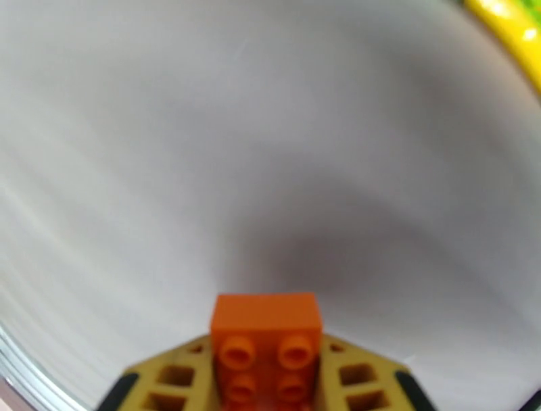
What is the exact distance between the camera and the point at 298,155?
0.13 m

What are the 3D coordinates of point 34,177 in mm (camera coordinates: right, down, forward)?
(-149, -19, 129)

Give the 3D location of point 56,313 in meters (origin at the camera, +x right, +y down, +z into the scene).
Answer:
(-0.144, 0.072, 0.137)

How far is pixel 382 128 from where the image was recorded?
12.6 centimetres

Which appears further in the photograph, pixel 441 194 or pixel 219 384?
pixel 441 194

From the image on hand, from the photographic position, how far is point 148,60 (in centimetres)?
12.4

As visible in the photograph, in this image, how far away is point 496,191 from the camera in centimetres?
12.7

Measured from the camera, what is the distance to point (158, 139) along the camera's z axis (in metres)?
0.13

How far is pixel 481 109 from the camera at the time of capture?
0.12 m

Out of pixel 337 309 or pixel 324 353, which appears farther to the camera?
pixel 337 309

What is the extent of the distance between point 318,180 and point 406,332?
10.1 centimetres

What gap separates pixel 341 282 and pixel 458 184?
0.08m

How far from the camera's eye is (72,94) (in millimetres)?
125

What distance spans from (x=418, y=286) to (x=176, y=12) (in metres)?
0.20

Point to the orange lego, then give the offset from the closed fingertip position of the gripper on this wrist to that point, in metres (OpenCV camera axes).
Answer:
(266, 325), offset (-0.003, -0.017, -0.019)

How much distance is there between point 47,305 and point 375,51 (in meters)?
0.26

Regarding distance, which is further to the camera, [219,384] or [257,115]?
[257,115]

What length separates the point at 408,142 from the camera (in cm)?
12.6
